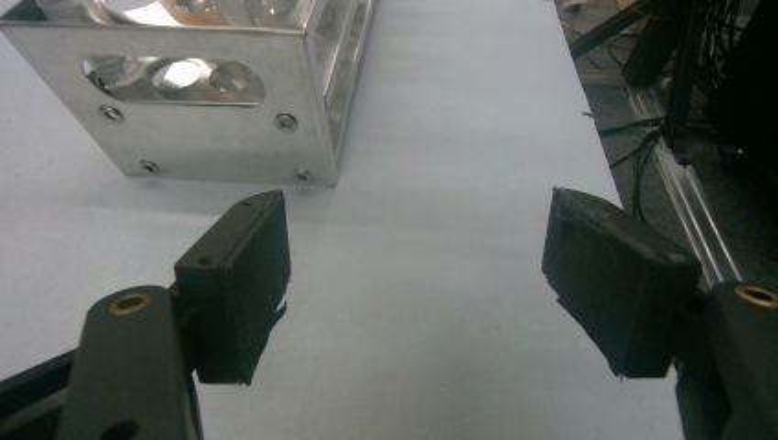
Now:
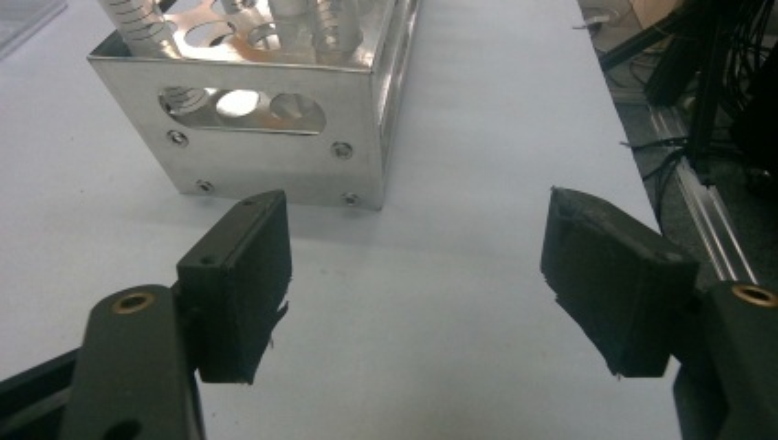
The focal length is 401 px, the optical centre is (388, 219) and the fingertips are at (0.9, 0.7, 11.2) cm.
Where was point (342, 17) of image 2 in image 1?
out of view
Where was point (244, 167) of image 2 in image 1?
[188, 144]
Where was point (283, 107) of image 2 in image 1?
[223, 77]
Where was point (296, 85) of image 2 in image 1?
[227, 50]
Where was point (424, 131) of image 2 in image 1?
[382, 105]
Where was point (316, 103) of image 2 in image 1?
[253, 71]
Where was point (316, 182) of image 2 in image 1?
[264, 158]
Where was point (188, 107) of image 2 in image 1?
[121, 80]
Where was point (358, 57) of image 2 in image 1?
[293, 19]
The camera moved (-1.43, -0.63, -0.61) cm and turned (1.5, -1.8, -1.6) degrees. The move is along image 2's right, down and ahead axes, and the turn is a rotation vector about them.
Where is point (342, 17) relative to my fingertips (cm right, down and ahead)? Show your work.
Same point in image 1: out of view, so can't triangulate
Depth by eye: about 14.8 cm
Right of the camera = (x - centre x) * depth / focal length = (342 - 388) * 14.8 / 401 = -1.7 cm
Down from the camera = (y - centre y) * depth / focal length = (17 - 219) * 14.8 / 401 = -7.5 cm
From the fingertips = (right, down, depth) - fingertips = (-1.7, -7.5, 14.8) - (0.9, 0.7, 11.2) = (-2.6, -8.2, 3.6) cm
Is that point where the fingertips would close? no
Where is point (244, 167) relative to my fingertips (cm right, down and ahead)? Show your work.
Same point in image 1: (188, 144)
Lens distortion: small
Without the rotation = (188, 144) rotated by (-1.5, 1.8, 1.6) degrees = (206, 151)
Parallax in x = 206 - 244 = -38 px
Pixels from centre = 206 - 388 = -182 px
Depth = (focal length * move right - pixels from centre * move ahead) / parallax = (401 * (-1.43) - (-182) * (-0.61)) / (-38) = (-573.43 - 111.02) / (-38) = -684.45 / (-38) = 18.0 cm
Right of the camera = (x - centre x) * depth / focal length = (244 - 388) * 18.0 / 401 = -6.5 cm
Down from the camera = (y - centre y) * depth / focal length = (167 - 219) * 18.0 / 401 = -2.3 cm
From the fingertips = (right, down, depth) - fingertips = (-6.5, -2.3, 18.0) - (0.9, 0.7, 11.2) = (-7.4, -3.0, 6.8) cm
Is that point where the fingertips would close? no
